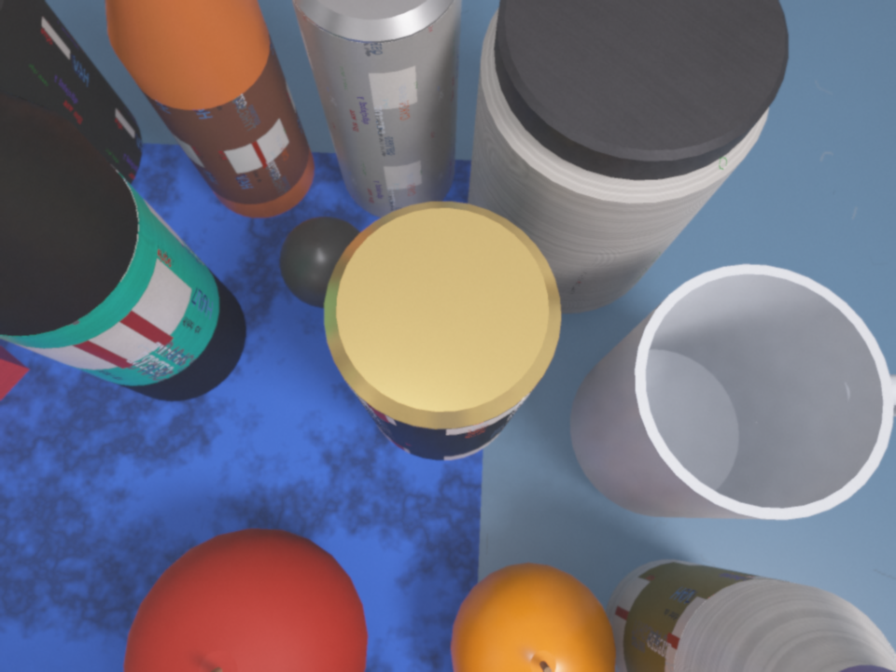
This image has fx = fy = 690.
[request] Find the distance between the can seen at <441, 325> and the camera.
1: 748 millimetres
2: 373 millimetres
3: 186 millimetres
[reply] 3
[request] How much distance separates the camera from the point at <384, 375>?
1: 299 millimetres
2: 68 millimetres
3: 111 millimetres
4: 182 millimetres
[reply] 4
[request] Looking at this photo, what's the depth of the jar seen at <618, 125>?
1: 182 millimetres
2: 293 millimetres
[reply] 1
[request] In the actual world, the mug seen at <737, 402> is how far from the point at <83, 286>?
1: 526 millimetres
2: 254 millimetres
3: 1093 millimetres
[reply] 2
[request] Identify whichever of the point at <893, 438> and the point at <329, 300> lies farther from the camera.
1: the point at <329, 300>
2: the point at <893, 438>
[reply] 2
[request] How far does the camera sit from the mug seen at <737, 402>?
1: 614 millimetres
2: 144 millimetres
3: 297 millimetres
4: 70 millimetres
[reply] 3
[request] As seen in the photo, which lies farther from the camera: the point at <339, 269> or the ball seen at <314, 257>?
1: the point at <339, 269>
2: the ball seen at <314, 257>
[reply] 2
